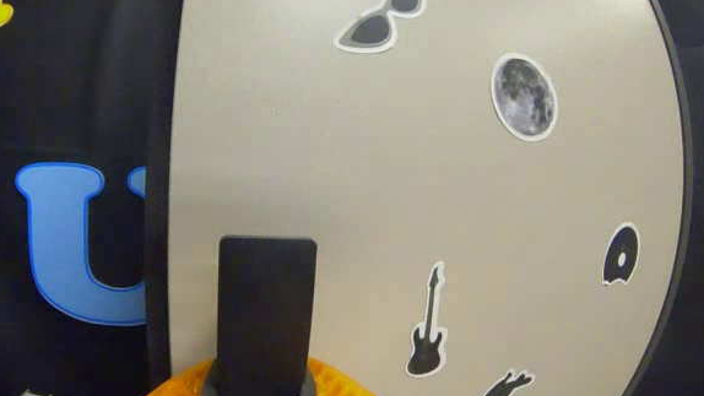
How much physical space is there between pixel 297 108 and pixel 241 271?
0.243ft

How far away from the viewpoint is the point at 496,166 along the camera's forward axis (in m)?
0.169

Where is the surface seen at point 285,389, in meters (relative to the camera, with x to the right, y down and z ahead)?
(-0.017, 0.069, 0.110)

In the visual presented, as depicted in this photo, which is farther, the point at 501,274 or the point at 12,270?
the point at 12,270

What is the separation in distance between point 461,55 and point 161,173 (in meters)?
0.139

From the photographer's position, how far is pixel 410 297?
16.0 centimetres

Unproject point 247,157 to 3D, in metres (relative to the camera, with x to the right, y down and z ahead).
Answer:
(-0.038, -0.017, 0.141)

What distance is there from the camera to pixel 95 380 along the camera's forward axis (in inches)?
18.13

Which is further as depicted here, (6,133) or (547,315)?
(6,133)

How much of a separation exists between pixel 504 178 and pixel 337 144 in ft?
0.261

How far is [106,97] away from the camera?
1.586ft

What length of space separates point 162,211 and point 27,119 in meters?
0.530

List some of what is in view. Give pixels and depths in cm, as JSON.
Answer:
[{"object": "black upright handle", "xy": [263, 310], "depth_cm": 10.8}, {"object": "cabinet door", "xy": [423, 140], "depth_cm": 15.9}]

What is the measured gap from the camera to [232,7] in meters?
0.137

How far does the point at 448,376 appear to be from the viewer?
0.555ft

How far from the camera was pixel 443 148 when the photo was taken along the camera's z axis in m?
0.161

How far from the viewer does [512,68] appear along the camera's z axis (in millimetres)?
172

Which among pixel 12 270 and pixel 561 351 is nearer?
pixel 561 351
